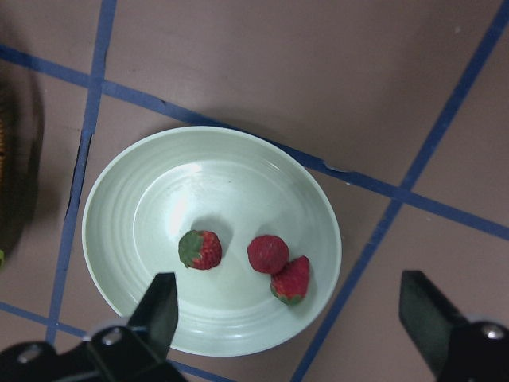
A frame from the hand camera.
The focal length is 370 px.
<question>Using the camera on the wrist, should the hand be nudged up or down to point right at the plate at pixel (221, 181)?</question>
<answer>Up.</answer>
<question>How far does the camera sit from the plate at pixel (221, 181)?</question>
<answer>27.6cm.</answer>
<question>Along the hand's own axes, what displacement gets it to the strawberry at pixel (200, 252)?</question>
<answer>5.7cm to the left, 2.9cm down, 10.6cm forward.</answer>
